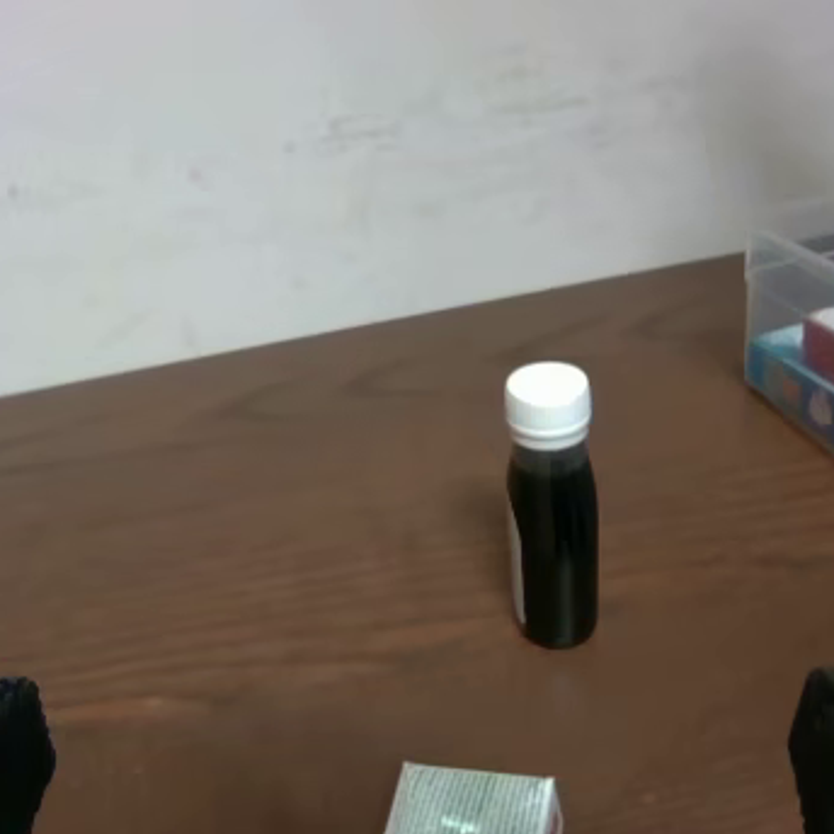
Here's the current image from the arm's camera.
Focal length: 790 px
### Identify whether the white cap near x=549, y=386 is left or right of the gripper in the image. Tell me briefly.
Going by the photo, right.

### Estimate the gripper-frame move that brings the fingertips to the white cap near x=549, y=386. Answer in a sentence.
Shift 5.2 centimetres to the right, 3.4 centimetres down and 18.6 centimetres forward.

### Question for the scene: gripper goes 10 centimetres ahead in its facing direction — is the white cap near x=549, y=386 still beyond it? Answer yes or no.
Yes.

